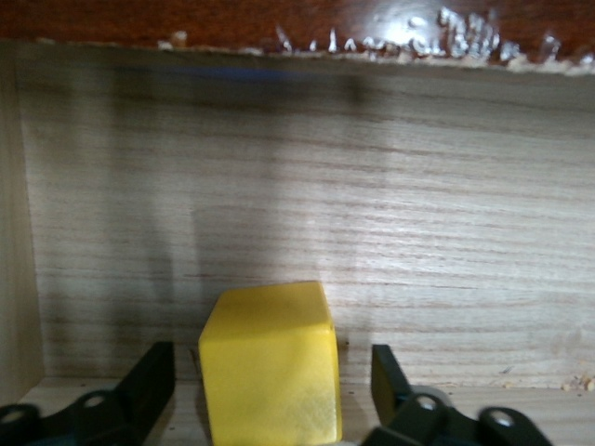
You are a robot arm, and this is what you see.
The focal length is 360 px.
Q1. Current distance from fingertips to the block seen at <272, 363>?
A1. Approximately 0.035 m.

